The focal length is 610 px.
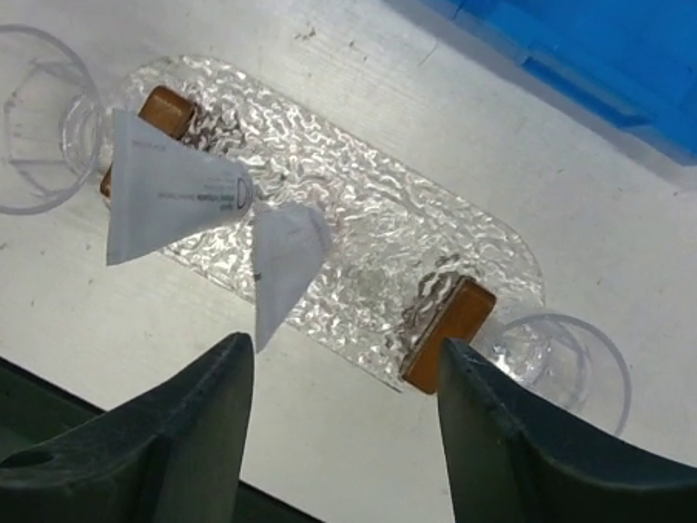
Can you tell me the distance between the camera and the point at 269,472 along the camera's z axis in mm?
393

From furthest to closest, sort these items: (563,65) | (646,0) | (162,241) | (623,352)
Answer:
(623,352) > (646,0) > (563,65) > (162,241)

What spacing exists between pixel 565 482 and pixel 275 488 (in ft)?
1.190

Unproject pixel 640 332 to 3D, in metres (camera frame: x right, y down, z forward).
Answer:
(0.181, 0.044, 0.373)

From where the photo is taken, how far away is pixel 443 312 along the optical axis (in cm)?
29.2

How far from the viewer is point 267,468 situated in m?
0.392

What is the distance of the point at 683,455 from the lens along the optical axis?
0.383 m

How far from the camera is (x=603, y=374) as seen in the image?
1.238 ft

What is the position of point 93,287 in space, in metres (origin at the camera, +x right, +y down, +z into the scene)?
(-0.159, 0.016, 0.379)

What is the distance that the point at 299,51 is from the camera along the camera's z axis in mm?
356

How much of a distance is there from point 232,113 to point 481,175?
152 millimetres

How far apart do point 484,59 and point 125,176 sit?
0.236 m

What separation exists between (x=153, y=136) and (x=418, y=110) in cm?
19.1

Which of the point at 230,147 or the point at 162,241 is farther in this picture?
the point at 230,147

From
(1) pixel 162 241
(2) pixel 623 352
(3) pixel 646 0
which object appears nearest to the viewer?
(1) pixel 162 241

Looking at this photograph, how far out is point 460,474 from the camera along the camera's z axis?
0.375 feet

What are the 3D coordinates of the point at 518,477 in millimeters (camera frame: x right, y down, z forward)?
(22, 28, 76)

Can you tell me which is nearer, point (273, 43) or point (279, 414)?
point (273, 43)

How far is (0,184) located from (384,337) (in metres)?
0.226

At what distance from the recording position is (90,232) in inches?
14.74

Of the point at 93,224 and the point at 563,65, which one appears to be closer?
the point at 563,65

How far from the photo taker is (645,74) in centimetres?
34.9

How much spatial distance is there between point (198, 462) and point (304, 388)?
293 mm
